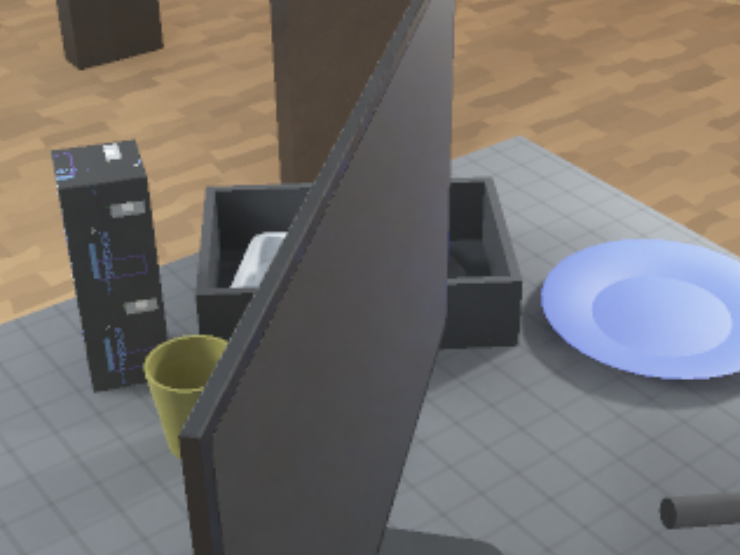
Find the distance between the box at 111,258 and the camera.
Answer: 1.08 metres
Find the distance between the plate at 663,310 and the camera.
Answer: 1.24 metres
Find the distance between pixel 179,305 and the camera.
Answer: 1.27 metres
